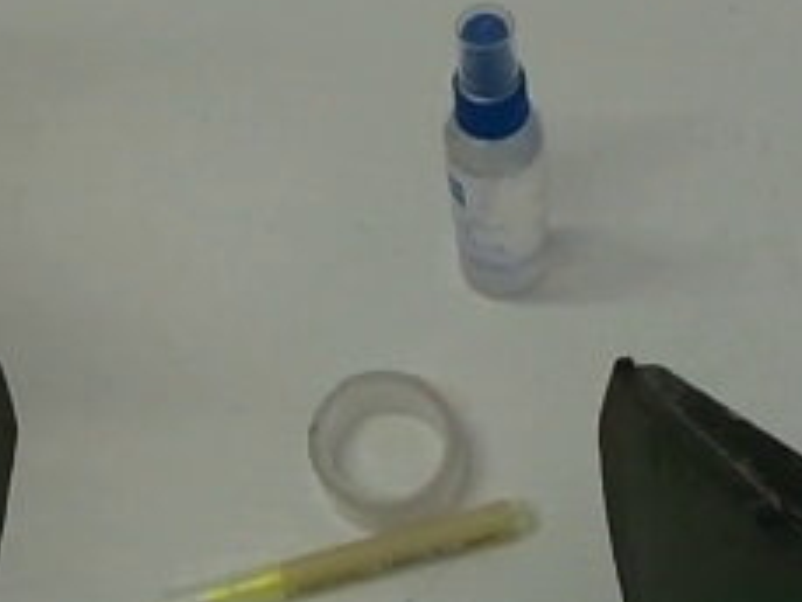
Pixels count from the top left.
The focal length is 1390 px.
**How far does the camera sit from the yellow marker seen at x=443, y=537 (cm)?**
I'd estimate 43.8 centimetres.

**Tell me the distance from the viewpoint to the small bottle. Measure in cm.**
Maybe 42.8 centimetres.

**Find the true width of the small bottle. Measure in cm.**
Roughly 2.9 centimetres.

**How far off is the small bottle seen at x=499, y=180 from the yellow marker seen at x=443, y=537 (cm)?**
Close to 11.5 centimetres.

